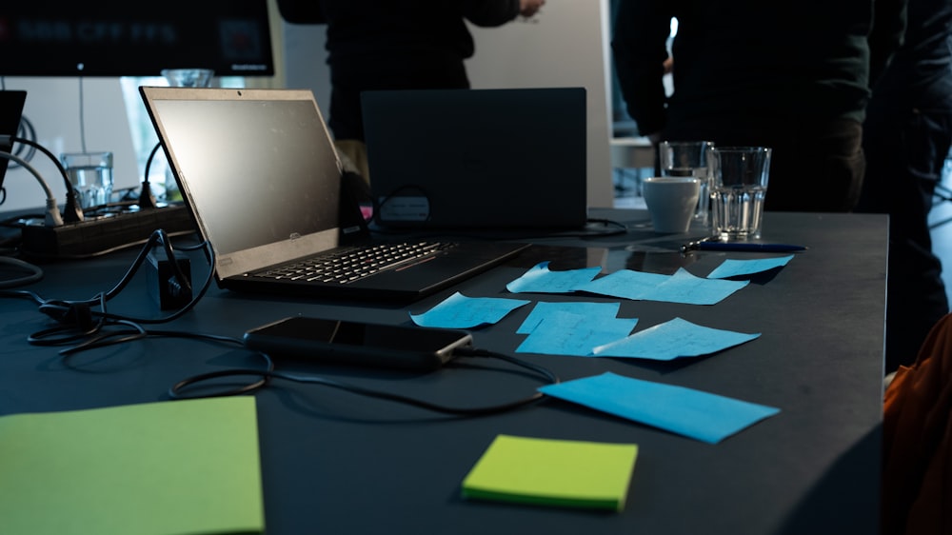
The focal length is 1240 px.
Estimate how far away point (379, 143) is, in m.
1.436
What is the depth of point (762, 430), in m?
0.734
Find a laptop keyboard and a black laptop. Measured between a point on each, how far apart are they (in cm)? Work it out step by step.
Laptop keyboard: at (355, 263), depth ≈ 114.4 cm
Black laptop: at (288, 201), depth ≈ 121.4 cm
Offset in the image plane ≈ 9.5 cm
Depth offset = 121.4 − 114.4 = 7.0 cm
Distance = √(offset in the image plane² + depth offset²) = √(9.5² + 7.0²) = 11.8 cm
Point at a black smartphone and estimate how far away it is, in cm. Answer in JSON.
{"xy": [358, 343], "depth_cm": 85.7}
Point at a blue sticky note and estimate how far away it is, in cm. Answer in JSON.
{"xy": [663, 405], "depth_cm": 76.5}
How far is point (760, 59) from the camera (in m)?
1.659
